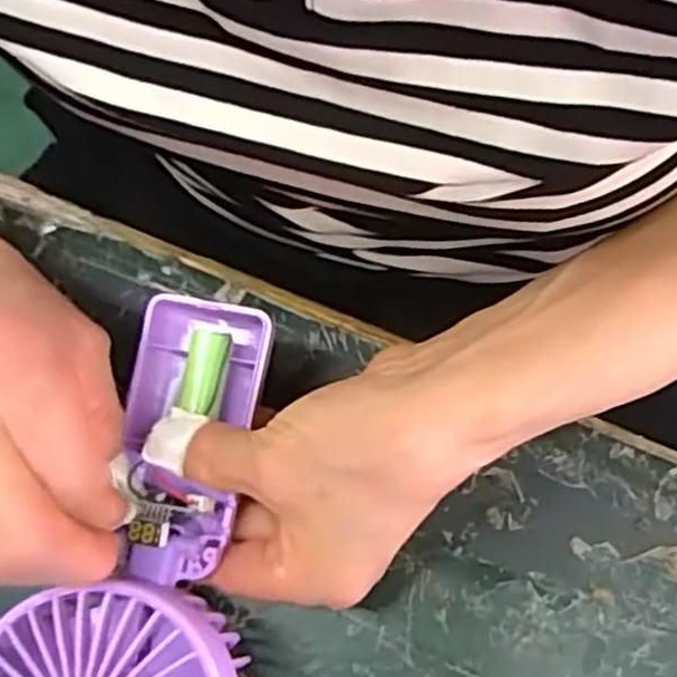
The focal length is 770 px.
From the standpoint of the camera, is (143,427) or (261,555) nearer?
(261,555)

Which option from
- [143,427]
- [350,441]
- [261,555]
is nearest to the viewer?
[350,441]

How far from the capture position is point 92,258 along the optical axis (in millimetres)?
344

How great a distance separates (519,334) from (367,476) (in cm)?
6.3

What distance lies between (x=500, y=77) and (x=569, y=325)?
0.07 meters

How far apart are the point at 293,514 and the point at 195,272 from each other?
0.438 ft

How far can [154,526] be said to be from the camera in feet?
0.86

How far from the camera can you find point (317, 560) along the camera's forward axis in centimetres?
23.2

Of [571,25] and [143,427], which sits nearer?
[571,25]

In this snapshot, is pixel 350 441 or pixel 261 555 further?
pixel 261 555

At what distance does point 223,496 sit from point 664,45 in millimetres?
190

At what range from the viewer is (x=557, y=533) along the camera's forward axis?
0.879ft

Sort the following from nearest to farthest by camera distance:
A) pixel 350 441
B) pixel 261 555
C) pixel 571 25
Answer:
pixel 571 25, pixel 350 441, pixel 261 555

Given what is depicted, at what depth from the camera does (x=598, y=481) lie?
0.889 feet

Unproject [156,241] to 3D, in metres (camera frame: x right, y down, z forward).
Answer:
(-0.069, -0.036, 0.340)

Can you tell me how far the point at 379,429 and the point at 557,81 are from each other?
0.338ft

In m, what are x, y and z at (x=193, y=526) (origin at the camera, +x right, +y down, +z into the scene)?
(-0.048, 0.067, 0.276)

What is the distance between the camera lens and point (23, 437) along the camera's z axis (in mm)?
229

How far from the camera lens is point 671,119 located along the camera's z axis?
0.637 ft

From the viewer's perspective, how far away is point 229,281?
32.7 centimetres

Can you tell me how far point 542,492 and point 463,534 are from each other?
0.03 meters

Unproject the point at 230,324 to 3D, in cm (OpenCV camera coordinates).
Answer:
(-3.5, -0.3, 28.5)

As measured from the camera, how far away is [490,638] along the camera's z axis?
261mm
